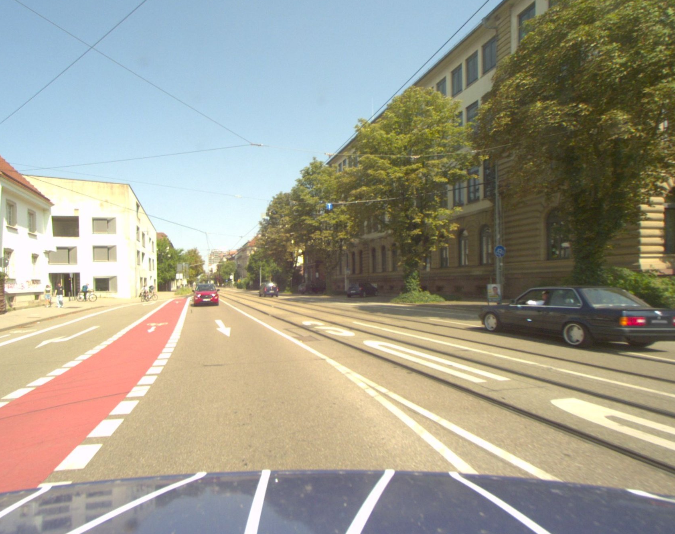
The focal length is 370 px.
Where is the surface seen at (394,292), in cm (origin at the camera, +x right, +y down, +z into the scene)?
(544, 276, 3967)

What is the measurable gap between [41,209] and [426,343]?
1142 inches

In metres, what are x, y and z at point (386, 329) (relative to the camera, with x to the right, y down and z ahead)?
(1.50, 2.12, 12.68)

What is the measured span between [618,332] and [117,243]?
4410 centimetres

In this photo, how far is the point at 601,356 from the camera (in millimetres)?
8465

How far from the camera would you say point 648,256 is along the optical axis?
20.2 metres

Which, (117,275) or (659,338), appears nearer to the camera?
(659,338)

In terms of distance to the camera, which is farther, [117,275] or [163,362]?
[117,275]

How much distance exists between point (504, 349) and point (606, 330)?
71.5 inches

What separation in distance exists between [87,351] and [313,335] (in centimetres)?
647

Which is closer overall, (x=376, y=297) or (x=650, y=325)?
(x=650, y=325)

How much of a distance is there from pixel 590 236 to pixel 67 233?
45.9 m

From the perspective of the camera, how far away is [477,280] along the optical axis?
2950cm

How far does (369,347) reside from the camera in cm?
919

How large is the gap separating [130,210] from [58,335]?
33.1 meters

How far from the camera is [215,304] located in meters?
24.2

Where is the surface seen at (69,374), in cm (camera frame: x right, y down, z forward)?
(-542, 215, 639)

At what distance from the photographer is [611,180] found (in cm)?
1474

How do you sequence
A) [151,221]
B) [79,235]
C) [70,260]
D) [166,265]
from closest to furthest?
[70,260]
[79,235]
[151,221]
[166,265]

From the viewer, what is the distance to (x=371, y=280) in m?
44.6

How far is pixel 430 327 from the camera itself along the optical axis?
1345 cm

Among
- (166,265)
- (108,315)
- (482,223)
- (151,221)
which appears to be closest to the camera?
(108,315)

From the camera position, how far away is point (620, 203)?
14.8 meters
